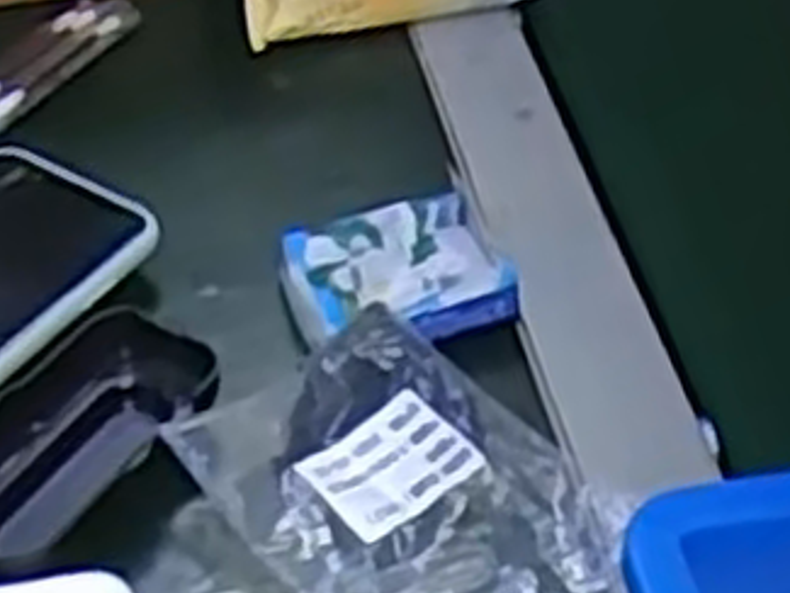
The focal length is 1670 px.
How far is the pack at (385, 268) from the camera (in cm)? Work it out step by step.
Edges: (294, 324), (509, 265)
True span: about 8.0 cm
Span in the image = sqrt((509 - 294)^2 + (324 - 265)^2) = 223 px
Depth = focal length * true span / span in the image = 1670 * 8.0 / 223 = 59.9 cm
